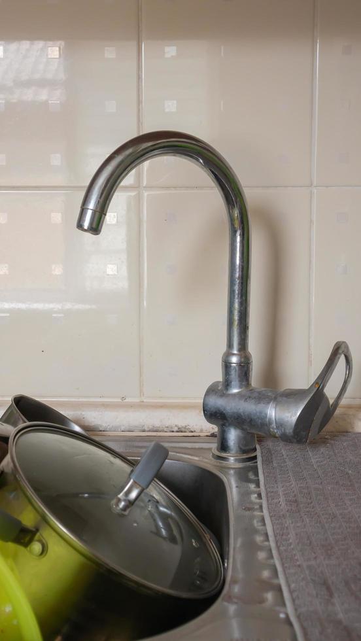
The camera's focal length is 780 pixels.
A string stretched from the glass pot lid at (110,534) to the curved faucet neck at (235,227) would measure 35.3 centimetres.
The depth of the glass pot lid at (110,534) is 61.9 centimetres.
Taking depth into account, pixel (4,378) and the faucet lever handle at (309,402) are 39.8 centimetres apart.
Relative to the camera, the kitchen faucet at (236,358) sits at a depth of 82.6 centimetres.
Measured from the camera, the pot lid rim at (87,549) is 57.5 centimetres away.
The curved faucet neck at (235,227) sits 81.9 centimetres from the camera.
